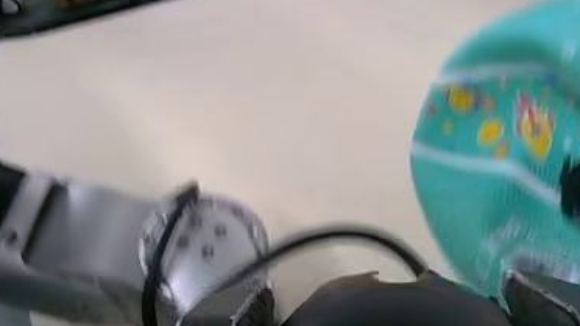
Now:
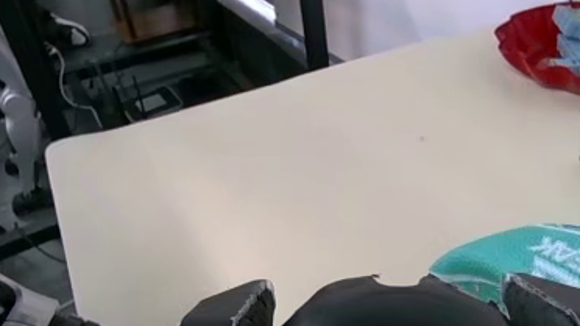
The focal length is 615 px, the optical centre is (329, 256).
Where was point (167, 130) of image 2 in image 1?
[106, 34]
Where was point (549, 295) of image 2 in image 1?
on the gripper
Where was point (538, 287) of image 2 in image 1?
on the gripper
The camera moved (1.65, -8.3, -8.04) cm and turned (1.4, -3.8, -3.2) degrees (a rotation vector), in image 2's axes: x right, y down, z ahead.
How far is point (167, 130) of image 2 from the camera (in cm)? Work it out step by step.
In image 1: (106, 34)
Lens distortion: small
Without the rotation = (106, 34) rotated by (-1.4, 3.8, 3.2) degrees = (165, 45)
Shift in y = 45 - 130 = -85 px
Pixels from centre = 45 - 256 = -211 px
Depth = (focal length * move down - pixels from centre * move ahead) / shift = (615 * (-8.3) - (-211) * (-8.04)) / (-85) = (-5104.5 - 1696.44) / (-85) = -6800.94 / (-85) = 80.0 cm
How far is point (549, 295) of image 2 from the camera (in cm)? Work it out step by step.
In image 1: it moves with the camera, so can't triangulate
Depth by eye ≈ 8.2 cm
